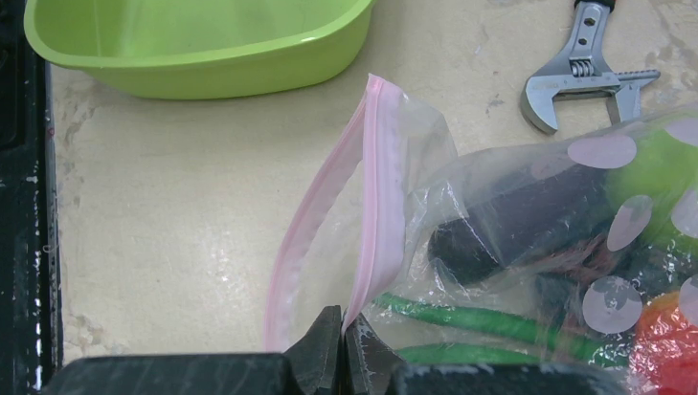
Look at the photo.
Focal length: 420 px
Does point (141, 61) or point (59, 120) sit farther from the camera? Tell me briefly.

Point (59, 120), it's more distant.

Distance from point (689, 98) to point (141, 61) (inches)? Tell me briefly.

15.6 in or so.

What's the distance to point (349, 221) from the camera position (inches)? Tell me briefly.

I'd say 12.0 in.

